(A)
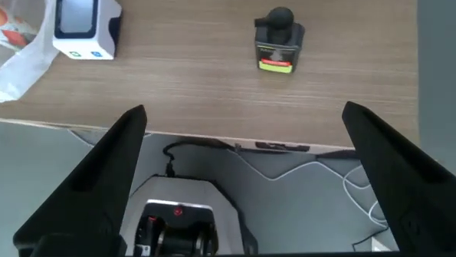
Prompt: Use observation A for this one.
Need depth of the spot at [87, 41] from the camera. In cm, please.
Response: 41.8 cm

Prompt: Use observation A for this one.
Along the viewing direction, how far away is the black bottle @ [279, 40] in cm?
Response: 30.7 cm

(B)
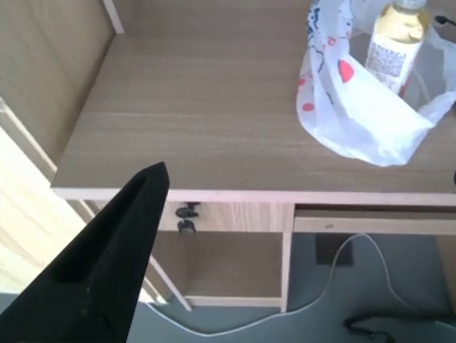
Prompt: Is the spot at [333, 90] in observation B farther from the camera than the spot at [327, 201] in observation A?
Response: Nope

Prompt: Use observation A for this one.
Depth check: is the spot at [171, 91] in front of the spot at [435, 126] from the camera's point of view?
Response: Yep

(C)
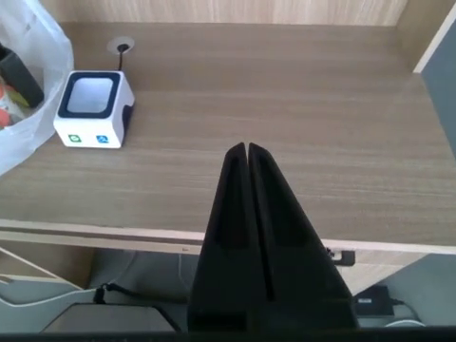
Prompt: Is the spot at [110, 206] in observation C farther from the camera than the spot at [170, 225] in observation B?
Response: Nope

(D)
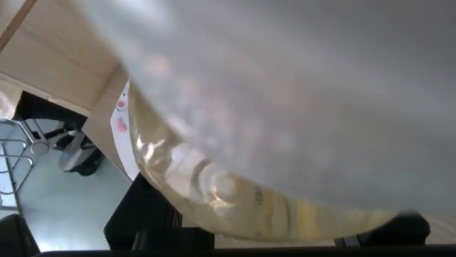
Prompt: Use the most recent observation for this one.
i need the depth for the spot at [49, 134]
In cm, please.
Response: 178.2 cm

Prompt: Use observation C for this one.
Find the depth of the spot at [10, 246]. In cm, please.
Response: 70.8 cm

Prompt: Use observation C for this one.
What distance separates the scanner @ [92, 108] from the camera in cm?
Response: 46.3 cm

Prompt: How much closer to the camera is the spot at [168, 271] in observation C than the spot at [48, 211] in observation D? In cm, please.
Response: 93.0 cm

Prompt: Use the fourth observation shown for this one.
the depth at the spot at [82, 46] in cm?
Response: 67.3 cm

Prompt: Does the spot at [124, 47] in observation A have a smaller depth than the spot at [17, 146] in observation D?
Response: Yep

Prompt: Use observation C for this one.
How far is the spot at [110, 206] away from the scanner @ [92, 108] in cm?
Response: 15.2 cm

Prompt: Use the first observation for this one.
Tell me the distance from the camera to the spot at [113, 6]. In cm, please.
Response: 45.0 cm

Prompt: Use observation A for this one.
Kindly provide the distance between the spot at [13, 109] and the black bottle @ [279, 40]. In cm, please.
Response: 52.7 cm

